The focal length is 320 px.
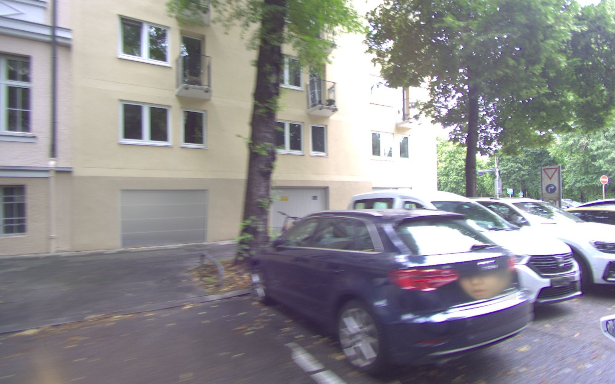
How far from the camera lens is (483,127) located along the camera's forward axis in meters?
13.9

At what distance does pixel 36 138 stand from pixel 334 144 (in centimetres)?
1093

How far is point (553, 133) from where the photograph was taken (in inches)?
426

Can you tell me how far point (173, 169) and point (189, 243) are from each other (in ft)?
8.70

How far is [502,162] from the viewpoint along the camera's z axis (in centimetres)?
5607

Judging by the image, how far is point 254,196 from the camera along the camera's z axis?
687 centimetres

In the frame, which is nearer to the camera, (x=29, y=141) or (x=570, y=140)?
(x=29, y=141)

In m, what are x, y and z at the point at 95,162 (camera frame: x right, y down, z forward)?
(-6.97, -1.00, 10.27)

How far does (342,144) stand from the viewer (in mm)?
15189

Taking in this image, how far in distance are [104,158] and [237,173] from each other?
4.46 metres

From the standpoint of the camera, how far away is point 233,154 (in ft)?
41.1

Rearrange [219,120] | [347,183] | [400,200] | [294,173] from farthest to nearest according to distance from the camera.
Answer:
[347,183] → [294,173] → [219,120] → [400,200]

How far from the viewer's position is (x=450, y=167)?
66.9m

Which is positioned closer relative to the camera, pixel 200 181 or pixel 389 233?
pixel 389 233

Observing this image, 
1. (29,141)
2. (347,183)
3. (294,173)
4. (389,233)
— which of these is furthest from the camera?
(347,183)

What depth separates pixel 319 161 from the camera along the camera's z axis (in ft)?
47.9

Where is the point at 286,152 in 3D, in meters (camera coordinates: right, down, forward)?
(-1.01, -1.76, 13.71)

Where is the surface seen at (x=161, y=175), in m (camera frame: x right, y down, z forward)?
(-5.28, -0.64, 11.21)

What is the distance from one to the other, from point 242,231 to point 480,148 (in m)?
11.4

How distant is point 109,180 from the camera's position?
1043cm

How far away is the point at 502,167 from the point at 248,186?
60269mm

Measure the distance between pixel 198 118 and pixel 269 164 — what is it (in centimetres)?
949
